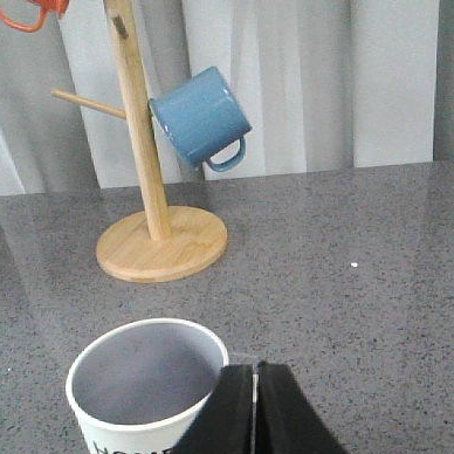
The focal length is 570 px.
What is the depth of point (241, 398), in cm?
9.7
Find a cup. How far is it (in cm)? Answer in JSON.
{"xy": [139, 403], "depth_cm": 35.2}
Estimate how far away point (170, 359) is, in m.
0.344
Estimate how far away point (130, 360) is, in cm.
33.9
